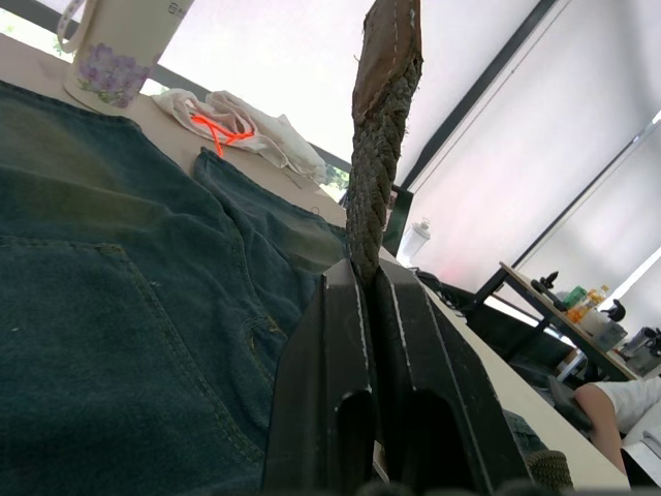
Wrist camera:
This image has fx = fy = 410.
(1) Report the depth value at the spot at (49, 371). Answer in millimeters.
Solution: Approx. 162 mm
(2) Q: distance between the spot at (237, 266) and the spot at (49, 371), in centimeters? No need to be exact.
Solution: Approx. 17 cm
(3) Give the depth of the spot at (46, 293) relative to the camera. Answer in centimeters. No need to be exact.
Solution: Approx. 19 cm
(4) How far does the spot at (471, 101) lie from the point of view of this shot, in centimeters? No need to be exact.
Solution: Approx. 136 cm
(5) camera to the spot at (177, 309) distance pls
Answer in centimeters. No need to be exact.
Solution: Approx. 24 cm
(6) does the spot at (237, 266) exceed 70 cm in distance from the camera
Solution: No
